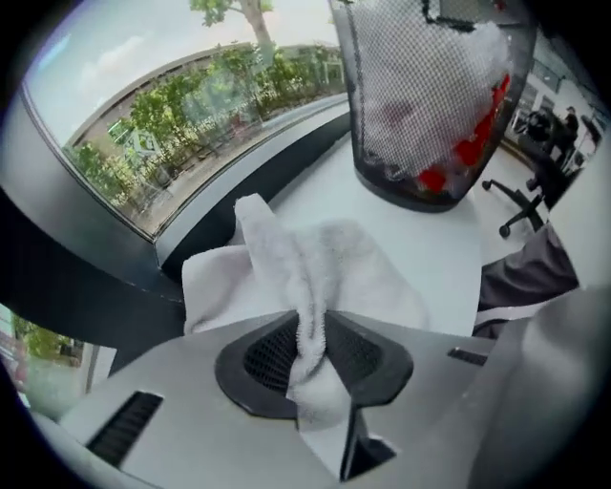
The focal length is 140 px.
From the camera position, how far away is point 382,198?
0.152m

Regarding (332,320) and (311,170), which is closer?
(332,320)

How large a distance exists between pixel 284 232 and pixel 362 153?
14.1 centimetres

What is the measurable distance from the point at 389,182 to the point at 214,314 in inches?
9.16

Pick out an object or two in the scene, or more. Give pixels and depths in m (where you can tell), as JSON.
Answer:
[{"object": "black office chair", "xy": [519, 205]}, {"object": "cloth", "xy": [287, 272], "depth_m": 0.117}]

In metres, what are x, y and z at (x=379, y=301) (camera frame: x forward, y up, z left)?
(0.108, -0.048, -0.061)

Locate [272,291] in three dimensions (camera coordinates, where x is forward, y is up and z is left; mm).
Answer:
(117, -41, 29)

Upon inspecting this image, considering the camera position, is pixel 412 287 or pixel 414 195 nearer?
pixel 412 287

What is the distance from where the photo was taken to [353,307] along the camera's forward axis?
4.37 inches

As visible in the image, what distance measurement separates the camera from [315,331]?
100mm

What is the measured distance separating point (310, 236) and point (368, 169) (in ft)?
0.387

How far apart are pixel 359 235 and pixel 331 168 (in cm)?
12.8

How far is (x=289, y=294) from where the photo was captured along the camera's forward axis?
111 mm

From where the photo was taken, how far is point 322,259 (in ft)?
0.399

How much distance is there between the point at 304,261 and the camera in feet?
0.396

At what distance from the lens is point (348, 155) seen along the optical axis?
21.5 centimetres

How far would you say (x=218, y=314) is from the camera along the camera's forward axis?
0.118 metres

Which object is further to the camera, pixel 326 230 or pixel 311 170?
pixel 311 170
